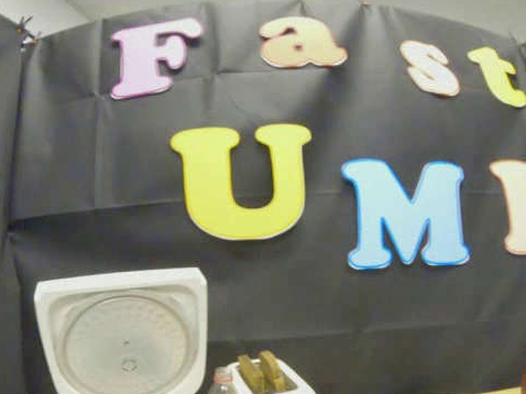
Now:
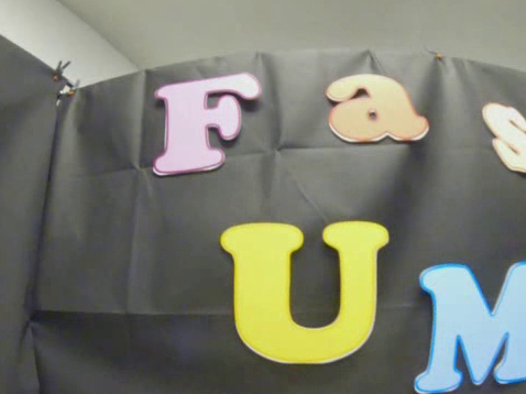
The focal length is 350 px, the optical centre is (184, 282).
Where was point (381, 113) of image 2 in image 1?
[305, 46]
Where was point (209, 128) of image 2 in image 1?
[159, 61]
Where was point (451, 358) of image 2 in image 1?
[379, 237]
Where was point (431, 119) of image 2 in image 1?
[351, 50]
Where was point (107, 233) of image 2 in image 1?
[73, 150]
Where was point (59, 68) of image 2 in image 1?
[22, 23]
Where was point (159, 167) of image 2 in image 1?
[116, 93]
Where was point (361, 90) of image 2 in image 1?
[289, 29]
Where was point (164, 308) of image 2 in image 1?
[126, 205]
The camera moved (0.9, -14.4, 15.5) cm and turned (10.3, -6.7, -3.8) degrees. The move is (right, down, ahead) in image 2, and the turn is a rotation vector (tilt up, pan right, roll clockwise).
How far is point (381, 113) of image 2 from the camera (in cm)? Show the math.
Match in image 1: (305, 46)
Lens distortion: too large to triangulate
Depth ≈ 69.5 cm
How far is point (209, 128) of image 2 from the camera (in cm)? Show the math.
Match in image 1: (159, 61)
Lens distortion: too large to triangulate
Depth ≈ 87.0 cm
